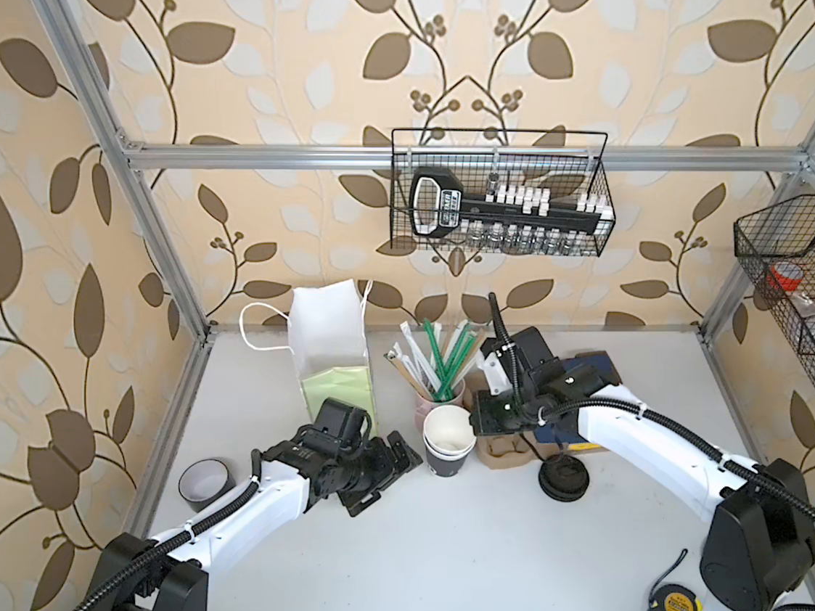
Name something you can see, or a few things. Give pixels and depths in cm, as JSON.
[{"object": "black plastic cup lid", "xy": [562, 477], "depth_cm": 96.3}, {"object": "red item in basket", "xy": [784, 276], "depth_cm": 89.0}, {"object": "black tool in basket", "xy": [439, 208], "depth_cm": 86.1}, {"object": "white wrapped straw", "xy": [424, 361], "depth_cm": 98.0}]
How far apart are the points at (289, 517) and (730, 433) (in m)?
0.891
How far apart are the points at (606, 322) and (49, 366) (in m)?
1.089
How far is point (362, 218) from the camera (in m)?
1.017
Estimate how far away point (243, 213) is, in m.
1.046
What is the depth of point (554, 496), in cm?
95.6
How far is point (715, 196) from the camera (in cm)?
100.4
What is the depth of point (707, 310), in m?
1.212
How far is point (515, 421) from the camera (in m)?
0.746
